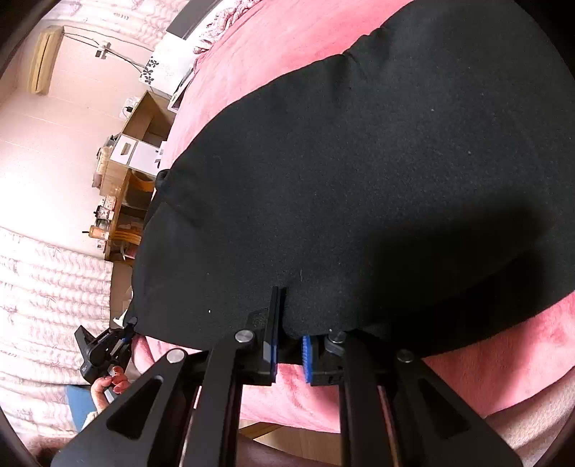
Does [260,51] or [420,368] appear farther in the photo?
[260,51]

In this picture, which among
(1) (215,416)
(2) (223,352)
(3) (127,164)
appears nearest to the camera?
(1) (215,416)

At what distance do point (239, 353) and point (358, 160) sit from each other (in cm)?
10.6

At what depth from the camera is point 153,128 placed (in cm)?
177.6

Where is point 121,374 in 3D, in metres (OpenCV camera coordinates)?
(-0.308, 0.253, 0.259)

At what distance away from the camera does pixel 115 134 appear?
151.1cm

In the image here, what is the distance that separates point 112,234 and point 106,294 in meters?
0.519

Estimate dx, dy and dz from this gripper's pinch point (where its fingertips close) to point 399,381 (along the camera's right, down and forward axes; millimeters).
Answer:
(34, 8, -78)

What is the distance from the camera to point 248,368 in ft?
0.212

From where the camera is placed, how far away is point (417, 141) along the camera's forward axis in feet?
0.282

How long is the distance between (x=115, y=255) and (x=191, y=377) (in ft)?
5.625

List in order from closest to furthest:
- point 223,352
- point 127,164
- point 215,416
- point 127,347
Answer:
point 215,416
point 223,352
point 127,347
point 127,164

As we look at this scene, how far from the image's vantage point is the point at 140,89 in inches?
52.29

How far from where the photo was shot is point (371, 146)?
0.102 meters

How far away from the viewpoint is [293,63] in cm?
21.6

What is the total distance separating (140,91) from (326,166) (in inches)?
89.66

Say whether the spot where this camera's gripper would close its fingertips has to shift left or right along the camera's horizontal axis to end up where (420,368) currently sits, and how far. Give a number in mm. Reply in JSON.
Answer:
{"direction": "right", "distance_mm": 42}

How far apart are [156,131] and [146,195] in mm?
979

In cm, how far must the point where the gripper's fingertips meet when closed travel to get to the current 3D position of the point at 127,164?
162.6

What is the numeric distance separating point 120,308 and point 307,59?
5.723 feet

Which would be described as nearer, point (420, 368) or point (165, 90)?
point (420, 368)

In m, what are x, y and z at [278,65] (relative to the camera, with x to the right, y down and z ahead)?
(-0.012, -0.241, 0.236)

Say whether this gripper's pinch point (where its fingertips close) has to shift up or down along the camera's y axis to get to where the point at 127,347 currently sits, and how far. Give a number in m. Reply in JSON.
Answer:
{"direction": "down", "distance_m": 0.170}

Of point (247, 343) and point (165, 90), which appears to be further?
point (165, 90)

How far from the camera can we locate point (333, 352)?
0.072 metres

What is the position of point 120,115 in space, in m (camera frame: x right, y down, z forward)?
(-1.665, -1.234, 1.456)

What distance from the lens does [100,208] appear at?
1.017 m
